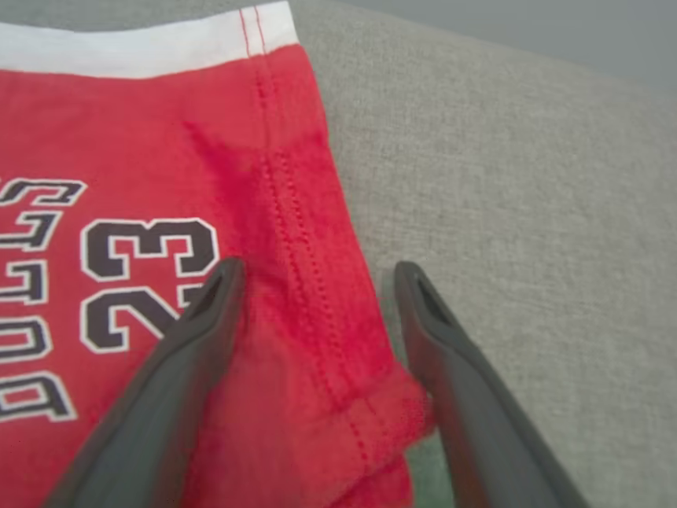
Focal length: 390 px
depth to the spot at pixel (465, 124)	16.4 centimeters.
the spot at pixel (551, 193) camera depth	15.7 centimeters.
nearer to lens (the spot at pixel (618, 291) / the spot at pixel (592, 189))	The spot at pixel (618, 291).
